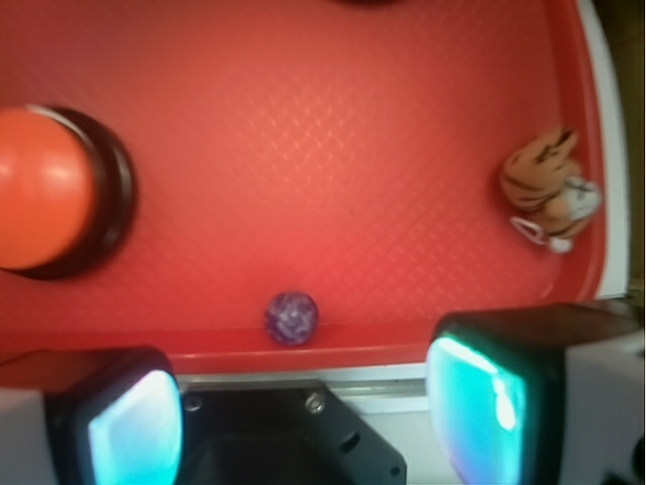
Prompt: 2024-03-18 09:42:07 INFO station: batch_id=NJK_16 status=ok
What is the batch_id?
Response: NJK_16

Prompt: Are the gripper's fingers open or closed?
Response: open

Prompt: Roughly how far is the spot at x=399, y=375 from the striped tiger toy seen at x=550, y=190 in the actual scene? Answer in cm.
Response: ~11.7 cm

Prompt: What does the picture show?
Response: A red tray seen from above, holding a small orange striped animal figure, a purple marbled ball and a round orange object with a black base, with gripper fingers lit in cyan at the bottom edge.

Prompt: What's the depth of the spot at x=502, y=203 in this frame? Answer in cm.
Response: ~18.3 cm

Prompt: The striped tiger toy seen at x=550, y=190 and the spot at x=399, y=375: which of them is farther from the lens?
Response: the spot at x=399, y=375

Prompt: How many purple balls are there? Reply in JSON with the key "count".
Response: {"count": 1}

